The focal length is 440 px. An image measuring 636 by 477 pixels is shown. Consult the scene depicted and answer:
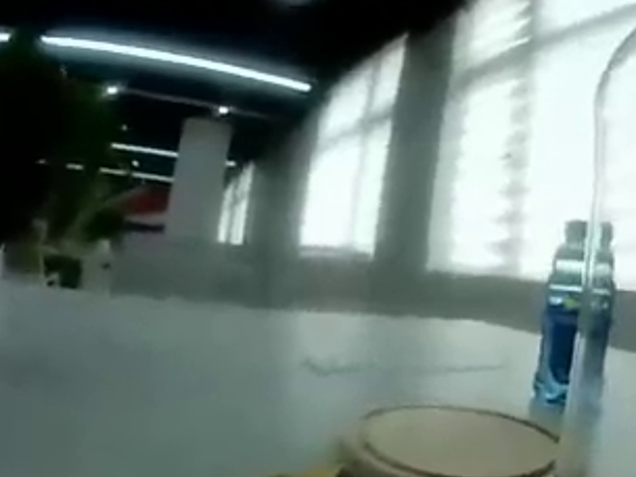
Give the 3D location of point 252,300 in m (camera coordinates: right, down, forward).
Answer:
(-0.183, 0.160, 1.193)

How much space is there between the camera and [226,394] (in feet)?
1.339

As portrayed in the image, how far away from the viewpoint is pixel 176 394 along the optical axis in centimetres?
38.5

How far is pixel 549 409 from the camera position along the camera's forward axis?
417mm

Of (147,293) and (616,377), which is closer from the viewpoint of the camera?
(616,377)

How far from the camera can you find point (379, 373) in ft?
1.847

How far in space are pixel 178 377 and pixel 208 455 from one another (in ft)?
0.633

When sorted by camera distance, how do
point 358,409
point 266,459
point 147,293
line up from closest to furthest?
point 266,459 → point 358,409 → point 147,293

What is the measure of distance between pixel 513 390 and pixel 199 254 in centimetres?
89.1

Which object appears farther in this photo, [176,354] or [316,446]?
[176,354]

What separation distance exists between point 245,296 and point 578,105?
1.446 metres

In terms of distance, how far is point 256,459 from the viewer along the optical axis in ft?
0.872

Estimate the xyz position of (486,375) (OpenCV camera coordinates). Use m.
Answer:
(0.239, 0.199, 0.587)

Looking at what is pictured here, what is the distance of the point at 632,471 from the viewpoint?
230 millimetres

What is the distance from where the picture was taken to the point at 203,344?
2.108 ft

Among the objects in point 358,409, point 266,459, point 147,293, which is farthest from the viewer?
point 147,293

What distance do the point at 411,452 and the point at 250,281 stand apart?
97.7cm

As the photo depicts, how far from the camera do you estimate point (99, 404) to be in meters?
0.321

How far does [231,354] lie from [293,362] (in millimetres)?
89

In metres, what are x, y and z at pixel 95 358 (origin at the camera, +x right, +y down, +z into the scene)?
(-0.271, 0.125, 0.462)

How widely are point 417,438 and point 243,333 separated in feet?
1.759

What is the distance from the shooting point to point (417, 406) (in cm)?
35.4

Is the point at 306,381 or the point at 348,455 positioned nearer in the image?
the point at 348,455
